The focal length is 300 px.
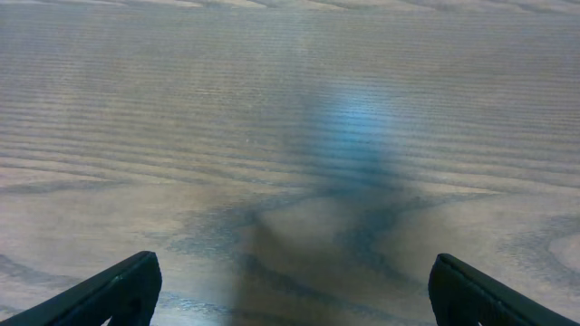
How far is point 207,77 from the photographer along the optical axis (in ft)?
0.793

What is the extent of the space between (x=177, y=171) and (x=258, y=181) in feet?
0.192

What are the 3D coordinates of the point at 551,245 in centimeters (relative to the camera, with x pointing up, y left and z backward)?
(-5.2, -16.2, -18.2)

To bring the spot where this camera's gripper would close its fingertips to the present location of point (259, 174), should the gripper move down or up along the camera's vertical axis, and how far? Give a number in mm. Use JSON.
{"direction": "up", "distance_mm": 26}

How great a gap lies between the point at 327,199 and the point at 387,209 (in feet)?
0.130

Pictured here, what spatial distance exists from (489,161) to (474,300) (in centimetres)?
16.8

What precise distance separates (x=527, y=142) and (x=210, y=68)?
0.824 ft

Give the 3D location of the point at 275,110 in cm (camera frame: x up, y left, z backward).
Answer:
(4.0, 1.3, -22.7)

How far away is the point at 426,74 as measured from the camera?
0.241 meters

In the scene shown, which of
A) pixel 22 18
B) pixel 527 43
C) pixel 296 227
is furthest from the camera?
pixel 22 18

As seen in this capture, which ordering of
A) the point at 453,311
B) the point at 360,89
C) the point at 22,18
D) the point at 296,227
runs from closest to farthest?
the point at 453,311
the point at 296,227
the point at 360,89
the point at 22,18

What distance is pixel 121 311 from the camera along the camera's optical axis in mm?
78

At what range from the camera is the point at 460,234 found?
0.610 ft

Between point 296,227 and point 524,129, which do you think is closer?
point 296,227

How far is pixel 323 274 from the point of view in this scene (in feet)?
0.579

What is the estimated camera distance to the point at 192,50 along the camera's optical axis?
0.255 metres

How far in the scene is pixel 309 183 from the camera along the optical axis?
20.2cm

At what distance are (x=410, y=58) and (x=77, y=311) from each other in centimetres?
26.6

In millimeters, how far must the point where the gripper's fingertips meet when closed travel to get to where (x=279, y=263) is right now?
89

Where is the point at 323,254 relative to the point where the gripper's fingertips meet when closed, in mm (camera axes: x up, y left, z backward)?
(-22, -20, -86)

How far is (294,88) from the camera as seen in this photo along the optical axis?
0.773 feet

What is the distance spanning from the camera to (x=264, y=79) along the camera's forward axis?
24.0cm

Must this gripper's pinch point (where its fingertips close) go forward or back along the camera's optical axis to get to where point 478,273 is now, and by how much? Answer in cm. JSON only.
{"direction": "back", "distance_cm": 1.8}

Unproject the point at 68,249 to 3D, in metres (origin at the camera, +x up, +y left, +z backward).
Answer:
(-0.055, 0.142, -0.185)

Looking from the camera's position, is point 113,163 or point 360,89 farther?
point 360,89

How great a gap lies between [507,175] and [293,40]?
197mm

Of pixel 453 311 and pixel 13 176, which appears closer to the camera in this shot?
pixel 453 311
